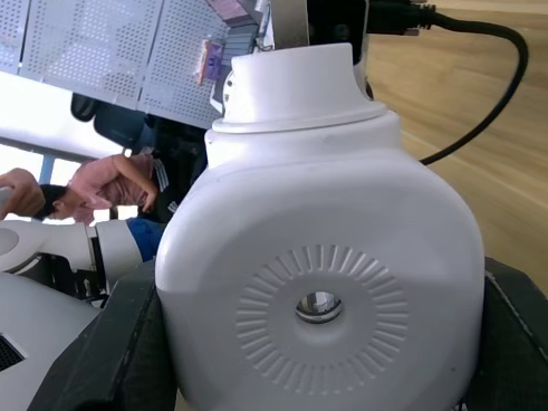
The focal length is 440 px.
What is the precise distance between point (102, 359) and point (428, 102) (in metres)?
0.461

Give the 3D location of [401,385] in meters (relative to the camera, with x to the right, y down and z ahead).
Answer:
(0.023, 0.033, 0.078)

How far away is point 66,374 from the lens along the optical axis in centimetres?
6.1

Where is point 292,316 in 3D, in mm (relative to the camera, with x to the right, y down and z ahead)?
(3, 19, 76)

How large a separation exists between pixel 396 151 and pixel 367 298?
0.026 metres

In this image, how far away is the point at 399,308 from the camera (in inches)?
2.89

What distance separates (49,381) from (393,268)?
5.5 centimetres

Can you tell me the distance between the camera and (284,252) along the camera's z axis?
71mm

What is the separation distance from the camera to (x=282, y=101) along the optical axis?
0.242ft

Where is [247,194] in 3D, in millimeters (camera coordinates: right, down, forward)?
(-4, -2, 69)

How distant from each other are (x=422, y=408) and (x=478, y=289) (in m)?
0.025

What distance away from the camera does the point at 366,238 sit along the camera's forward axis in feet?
0.231

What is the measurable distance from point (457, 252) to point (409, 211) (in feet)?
0.036

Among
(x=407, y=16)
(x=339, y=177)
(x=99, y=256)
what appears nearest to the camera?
(x=339, y=177)

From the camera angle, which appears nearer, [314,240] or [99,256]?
[314,240]

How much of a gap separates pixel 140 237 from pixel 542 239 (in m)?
0.318

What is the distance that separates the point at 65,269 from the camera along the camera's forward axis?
1.082 feet

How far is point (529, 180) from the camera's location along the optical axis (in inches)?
13.53

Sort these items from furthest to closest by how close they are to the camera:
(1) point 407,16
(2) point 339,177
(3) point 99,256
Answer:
(3) point 99,256, (1) point 407,16, (2) point 339,177

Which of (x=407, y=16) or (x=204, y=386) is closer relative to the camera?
(x=204, y=386)

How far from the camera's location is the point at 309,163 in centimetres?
7.1

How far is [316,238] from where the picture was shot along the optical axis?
7.1 cm

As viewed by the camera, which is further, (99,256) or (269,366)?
(99,256)
